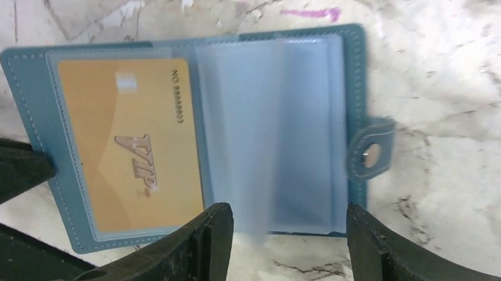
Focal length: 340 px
Would a gripper starting at the left edge of the image have more or less risk of hitting the gold card seen at (127, 95) than one at the right edge? Return JSON. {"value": "more"}
Would the NumPy slice img[:, img.shape[1] // 2:] include the gold card seen at (127, 95)? Return JSON. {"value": "no"}
